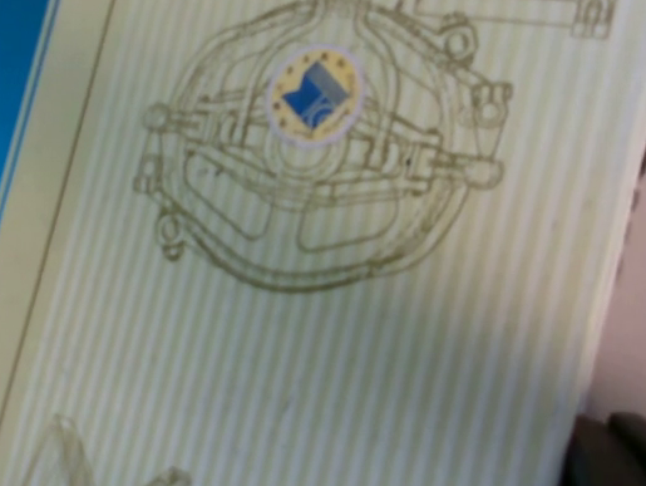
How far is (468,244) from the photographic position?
0.12 meters

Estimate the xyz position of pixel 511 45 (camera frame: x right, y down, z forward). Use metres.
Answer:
(0.029, -0.030, 0.120)

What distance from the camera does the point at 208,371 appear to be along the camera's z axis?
125mm

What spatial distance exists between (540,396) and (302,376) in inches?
1.41

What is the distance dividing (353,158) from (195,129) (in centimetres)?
2.9

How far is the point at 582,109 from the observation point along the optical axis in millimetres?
116

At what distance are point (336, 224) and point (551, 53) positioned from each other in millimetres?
41

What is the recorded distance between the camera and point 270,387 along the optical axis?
122mm

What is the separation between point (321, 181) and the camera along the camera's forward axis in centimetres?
12.5

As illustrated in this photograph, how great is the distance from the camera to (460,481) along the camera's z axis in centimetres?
11.2

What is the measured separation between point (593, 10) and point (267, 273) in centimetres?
6.4

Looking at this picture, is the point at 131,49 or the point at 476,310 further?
the point at 131,49

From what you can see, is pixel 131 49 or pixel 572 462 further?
pixel 131 49

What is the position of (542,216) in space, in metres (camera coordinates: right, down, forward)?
(0.033, -0.004, 0.115)

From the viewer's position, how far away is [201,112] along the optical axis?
133 mm

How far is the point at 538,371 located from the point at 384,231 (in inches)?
1.23

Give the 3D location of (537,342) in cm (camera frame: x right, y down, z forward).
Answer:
(3.1, 1.5, 11.3)

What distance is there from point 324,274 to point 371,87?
32mm

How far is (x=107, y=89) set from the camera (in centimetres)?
13.9

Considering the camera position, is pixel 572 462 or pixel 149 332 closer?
pixel 572 462

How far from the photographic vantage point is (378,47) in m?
0.13
